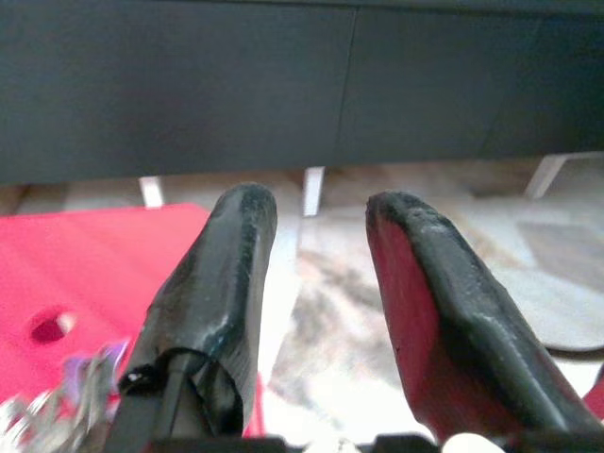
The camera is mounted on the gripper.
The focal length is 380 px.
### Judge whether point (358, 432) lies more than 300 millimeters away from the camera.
yes

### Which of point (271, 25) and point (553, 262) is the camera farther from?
point (553, 262)

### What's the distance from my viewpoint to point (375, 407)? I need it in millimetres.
681

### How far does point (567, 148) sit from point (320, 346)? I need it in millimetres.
805

